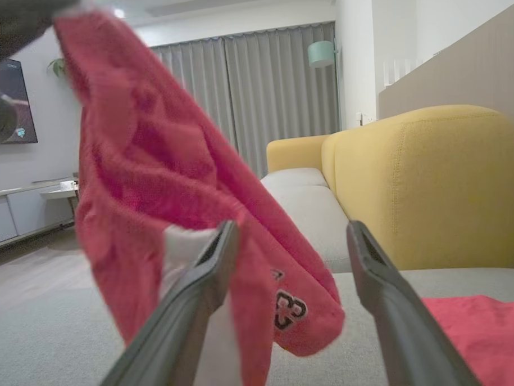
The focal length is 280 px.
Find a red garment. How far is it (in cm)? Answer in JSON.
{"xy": [167, 176], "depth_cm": 13.7}
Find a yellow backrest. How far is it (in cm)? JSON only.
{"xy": [426, 179], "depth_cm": 58.9}
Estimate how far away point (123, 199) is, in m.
0.137
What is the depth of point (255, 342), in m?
0.121
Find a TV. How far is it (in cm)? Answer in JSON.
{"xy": [4, 75], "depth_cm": 215.9}
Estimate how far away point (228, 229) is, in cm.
10.3
